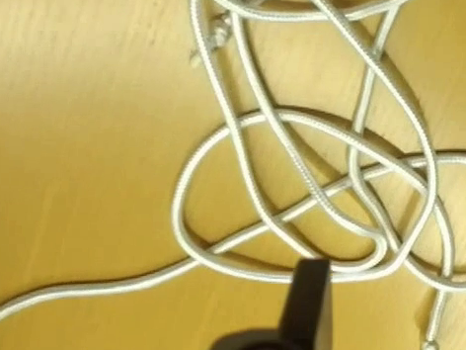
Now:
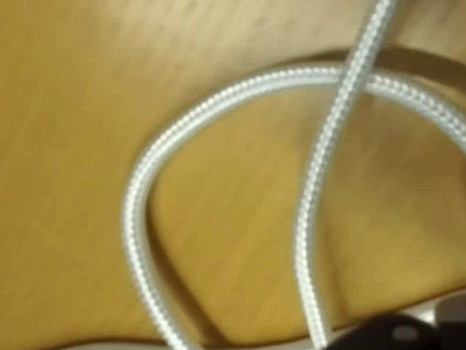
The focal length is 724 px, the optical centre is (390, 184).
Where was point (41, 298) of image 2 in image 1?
out of view
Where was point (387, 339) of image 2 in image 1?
on the gripper
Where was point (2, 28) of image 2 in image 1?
out of view
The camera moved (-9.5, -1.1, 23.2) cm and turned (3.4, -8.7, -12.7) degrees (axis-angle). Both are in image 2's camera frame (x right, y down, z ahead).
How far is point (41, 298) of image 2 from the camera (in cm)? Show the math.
In image 1: out of view, so can't triangulate
Estimated depth ≈ 22.4 cm
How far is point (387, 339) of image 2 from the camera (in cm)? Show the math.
In image 1: it moves with the camera, so can't triangulate
Estimated depth ≈ 11.7 cm
